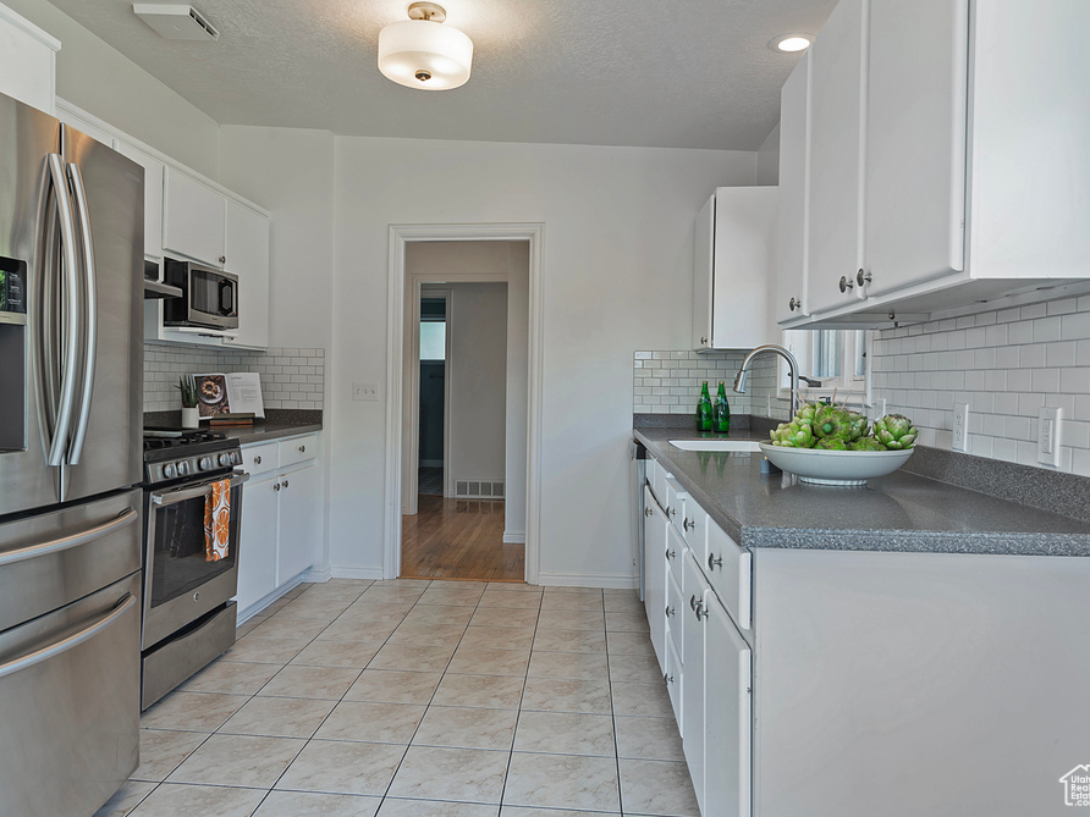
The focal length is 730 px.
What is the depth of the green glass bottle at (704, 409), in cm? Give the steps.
Edges: (704, 381), (706, 432)
Physical size ≈ 27.7 cm
Apparent size = √((706 - 704)² + (432 - 381)²) = 51 px
Distance from the camera = focal length · physical size / apparent size = 730 · 27.7 / 51 = 396.5 cm
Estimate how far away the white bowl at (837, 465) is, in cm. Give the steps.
Edges: (759, 446), (911, 454)
Physical size ≈ 36.6 cm
Apparent size = √((911 - 759)² + (454 - 446)²) = 152 px
Distance from the camera = focal length · physical size / apparent size = 730 · 36.6 / 152 = 175.8 cm
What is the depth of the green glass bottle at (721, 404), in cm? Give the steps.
Edges: (721, 381), (721, 433)
Physical size ≈ 27.9 cm
Apparent size = 433 - 381 = 52 px
Distance from the camera = focal length · physical size / apparent size = 730 · 27.9 / 52 = 391.7 cm
